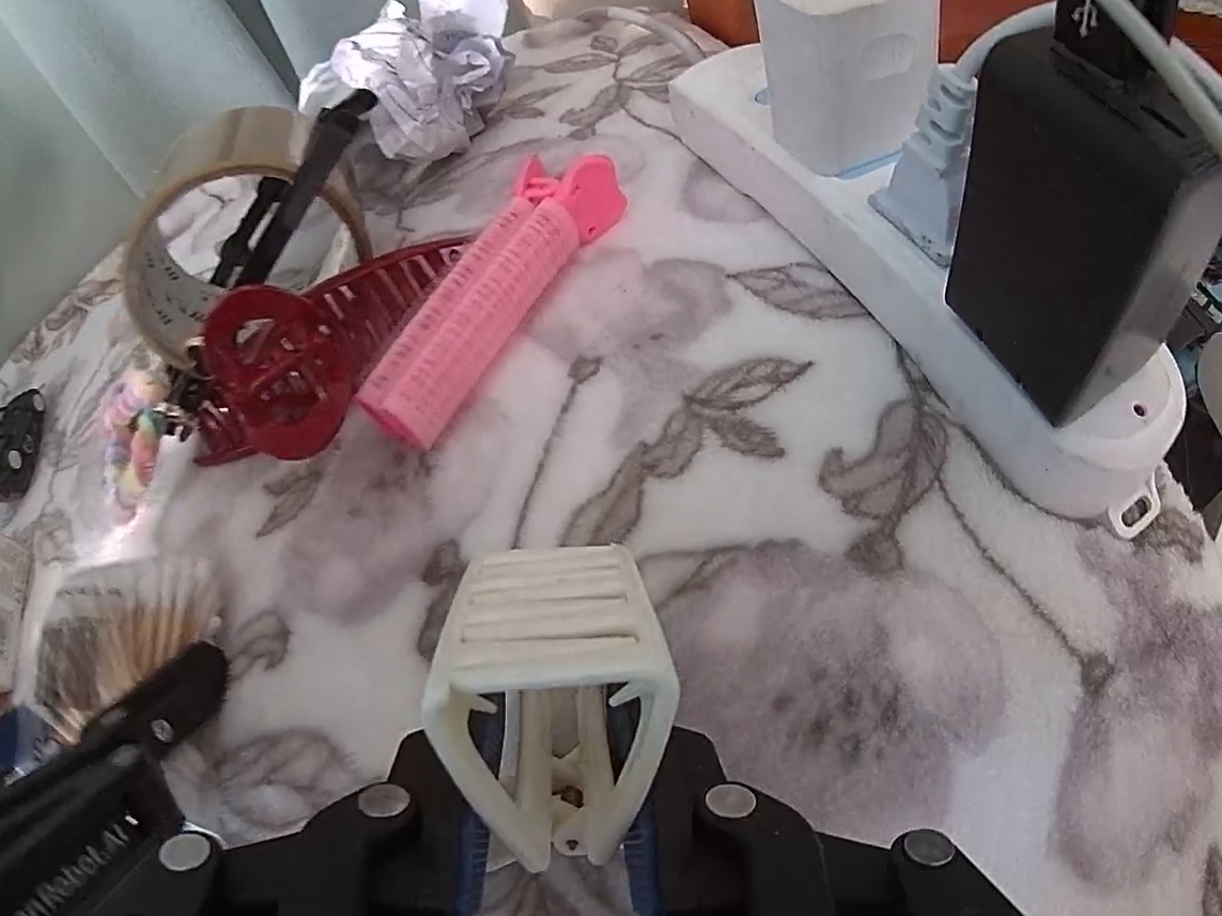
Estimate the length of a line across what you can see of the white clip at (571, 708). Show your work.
True span ≈ 3.0 cm
Edges: (422, 716), (676, 703)
Span in pixels = sqrt((676 - 422)^2 + (716 - 703)^2) = 254 px
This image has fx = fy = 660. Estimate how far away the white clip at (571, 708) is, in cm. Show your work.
Distance from the camera = focal length * true span / span in pixels = 660 * 3.0 / 254 = 7.8 cm
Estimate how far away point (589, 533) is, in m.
0.151
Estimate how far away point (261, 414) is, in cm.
16.3
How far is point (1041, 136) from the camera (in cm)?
6.3
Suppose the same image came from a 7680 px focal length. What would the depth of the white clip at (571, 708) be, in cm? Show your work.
Distance from the camera = focal length * true span / span in pixels = 7680 * 3.0 / 254 = 90.7 cm
